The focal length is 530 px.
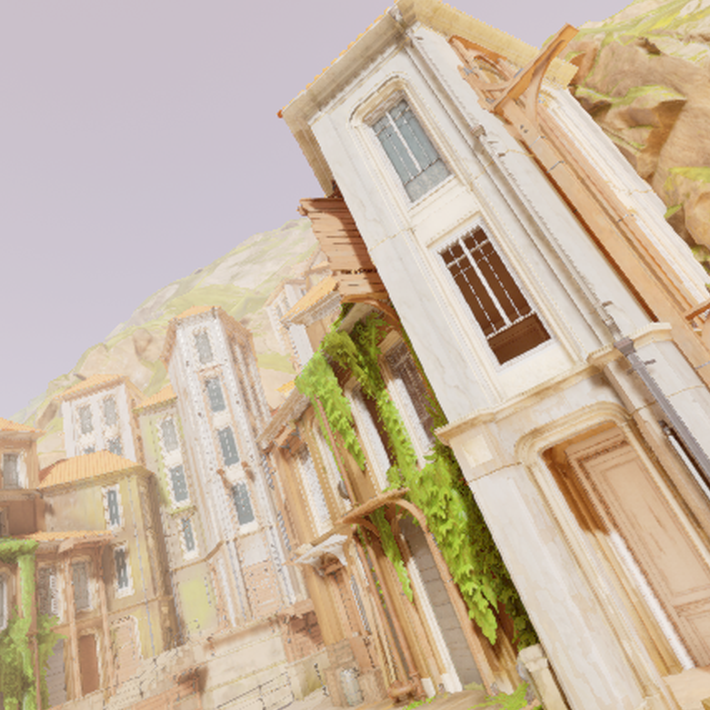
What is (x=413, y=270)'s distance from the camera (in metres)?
10.5

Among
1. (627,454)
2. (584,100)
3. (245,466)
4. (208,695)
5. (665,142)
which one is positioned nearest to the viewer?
(627,454)

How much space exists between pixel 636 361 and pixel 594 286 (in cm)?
140

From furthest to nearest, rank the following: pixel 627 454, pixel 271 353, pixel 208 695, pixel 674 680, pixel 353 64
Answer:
pixel 271 353
pixel 208 695
pixel 353 64
pixel 627 454
pixel 674 680

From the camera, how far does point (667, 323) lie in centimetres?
824

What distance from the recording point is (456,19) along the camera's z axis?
11657 mm

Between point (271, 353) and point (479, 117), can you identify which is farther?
point (271, 353)

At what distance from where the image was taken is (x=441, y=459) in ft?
41.3

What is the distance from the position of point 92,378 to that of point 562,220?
162 ft

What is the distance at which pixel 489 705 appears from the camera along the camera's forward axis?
12.0 meters

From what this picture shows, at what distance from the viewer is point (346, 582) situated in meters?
18.1

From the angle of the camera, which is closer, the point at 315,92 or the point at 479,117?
the point at 479,117

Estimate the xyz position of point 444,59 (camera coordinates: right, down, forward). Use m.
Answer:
(1.83, -6.11, 10.54)

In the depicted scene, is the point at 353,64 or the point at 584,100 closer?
the point at 353,64

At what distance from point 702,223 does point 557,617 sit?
864 centimetres

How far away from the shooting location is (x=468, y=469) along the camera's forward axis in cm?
920

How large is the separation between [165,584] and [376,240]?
34.3 m

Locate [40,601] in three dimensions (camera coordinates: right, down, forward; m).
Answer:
(-17.87, 13.77, 30.22)

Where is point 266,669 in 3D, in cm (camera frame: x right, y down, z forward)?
(-483, 1630, 2984)

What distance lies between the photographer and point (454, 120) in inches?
403

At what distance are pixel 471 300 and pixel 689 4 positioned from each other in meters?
8.40

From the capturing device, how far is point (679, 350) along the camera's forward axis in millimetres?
8364

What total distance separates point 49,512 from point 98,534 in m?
3.67
